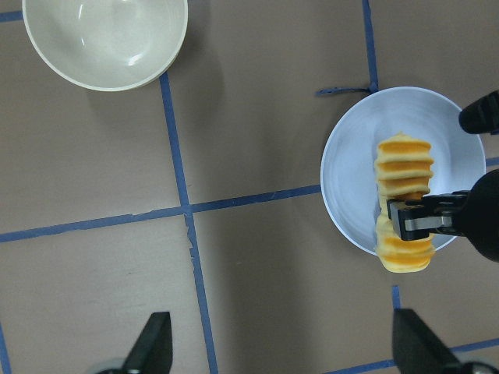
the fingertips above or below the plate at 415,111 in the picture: Below
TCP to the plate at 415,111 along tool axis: 30.5 centimeters
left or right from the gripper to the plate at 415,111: Right
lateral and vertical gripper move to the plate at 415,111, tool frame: Right 19.2 centimeters, up 12.3 centimeters
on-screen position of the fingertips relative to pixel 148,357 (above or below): Above
